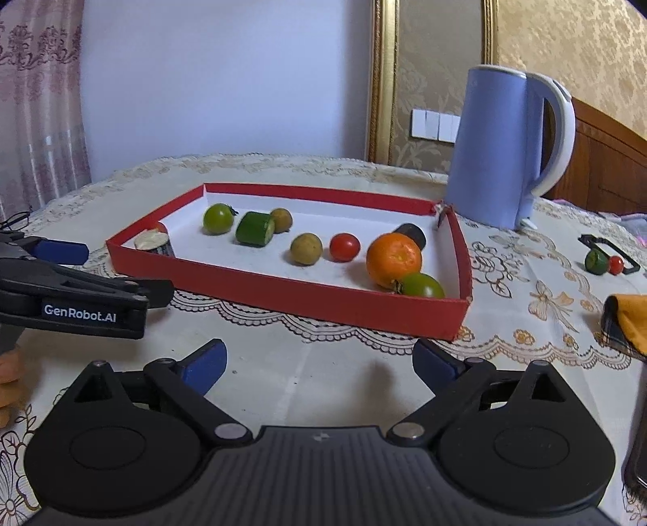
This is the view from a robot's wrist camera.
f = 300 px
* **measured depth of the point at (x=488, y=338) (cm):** 19
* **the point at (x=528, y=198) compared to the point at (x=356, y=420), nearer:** point at (x=356, y=420)
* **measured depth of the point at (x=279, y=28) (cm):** 76
